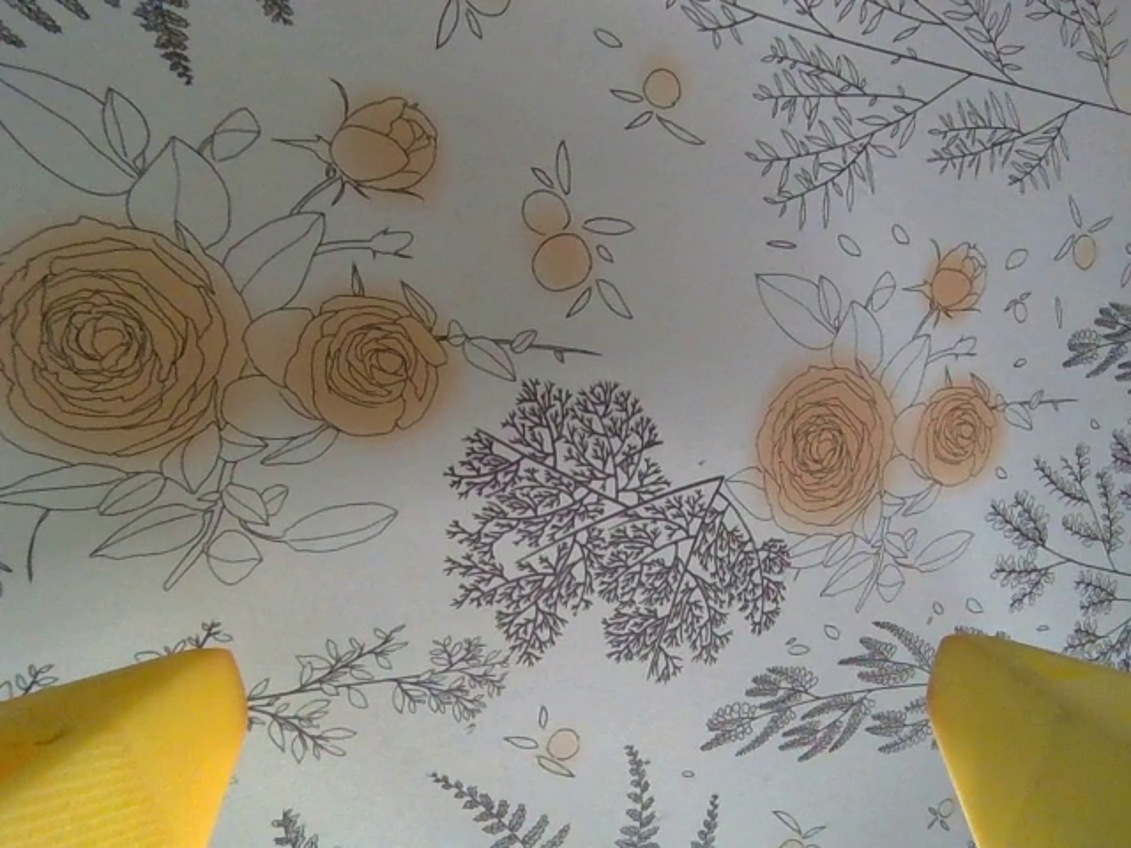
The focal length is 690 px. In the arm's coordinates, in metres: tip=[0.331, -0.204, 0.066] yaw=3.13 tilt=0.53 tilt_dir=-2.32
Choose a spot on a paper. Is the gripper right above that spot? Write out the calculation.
Paper: at (578, 380)
Where the gripper would land: (493, 580)
Error right in the picture ≈ 0.019 m
Error up in the picture ≈ 0.040 m
Picture right, in the arm's axes = (cos(yaw), sin(yaw)) = (cos(3.13), sin(3.13)) = (-1.000, 0.012)
Picture up, in the arm's axes = (-sin(yaw), cos(yaw)) = (-0.012, -1.000)
Move = error right · picture right + error up · picture up = 0.019 · (-1.000, 0.012) + 0.040 · (-0.012, -1.000) = (-0.019, -0.040) m
Goal = tip + move = (0.331, -0.204) + (-0.019, -0.040) = (0.312, -0.244) m
Length of the move = √((-0.019)² + (-0.040)²) = 0.044 m
Lined up (within 0.02 m)? 0.044 ≥ 0.02, so no
